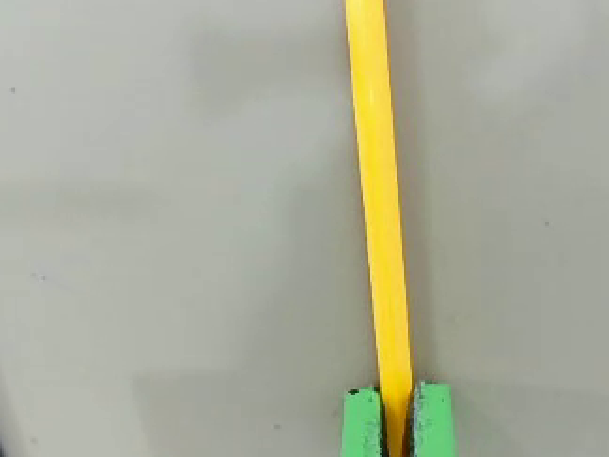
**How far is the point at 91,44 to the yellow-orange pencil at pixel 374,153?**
about 62 millimetres

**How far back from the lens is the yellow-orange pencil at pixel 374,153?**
about 127 millimetres

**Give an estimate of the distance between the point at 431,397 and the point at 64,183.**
about 90 millimetres

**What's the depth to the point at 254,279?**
about 143 millimetres

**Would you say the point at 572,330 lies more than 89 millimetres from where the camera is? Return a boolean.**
true

